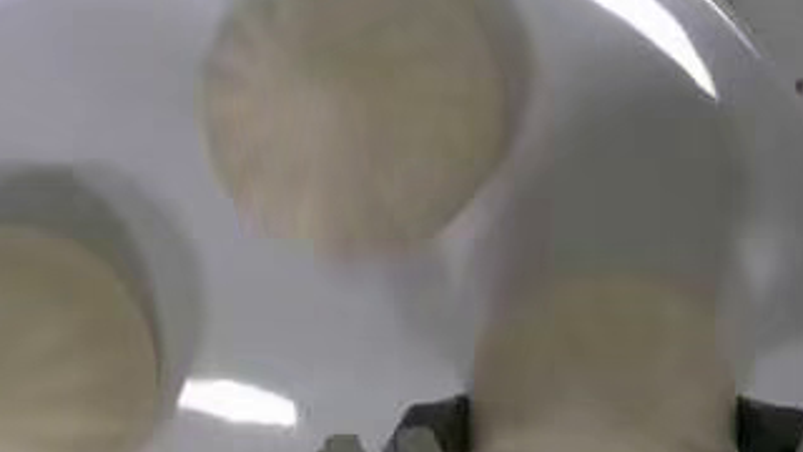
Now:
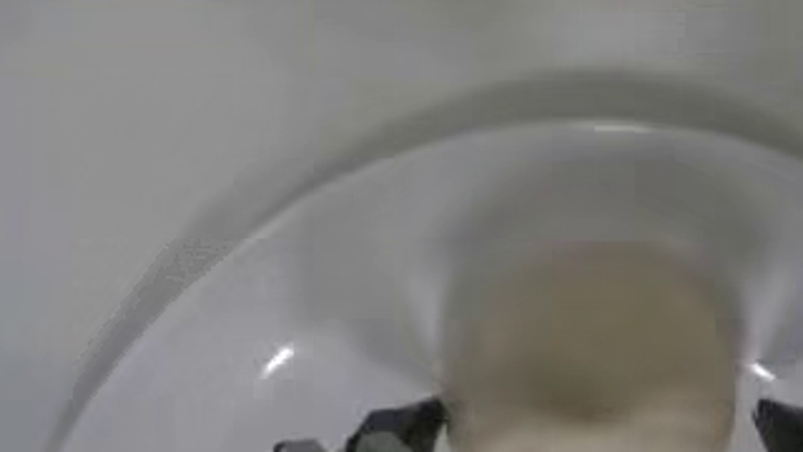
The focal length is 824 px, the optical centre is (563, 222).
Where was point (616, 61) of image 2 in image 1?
out of view
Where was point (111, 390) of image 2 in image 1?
out of view
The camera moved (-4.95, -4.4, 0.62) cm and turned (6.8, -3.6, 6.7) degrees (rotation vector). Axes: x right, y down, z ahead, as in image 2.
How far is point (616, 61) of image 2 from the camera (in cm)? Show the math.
In image 1: out of view, so can't triangulate
Estimated depth ≈ 26.2 cm
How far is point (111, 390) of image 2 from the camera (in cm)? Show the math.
In image 1: out of view, so can't triangulate
Estimated depth ≈ 21.9 cm
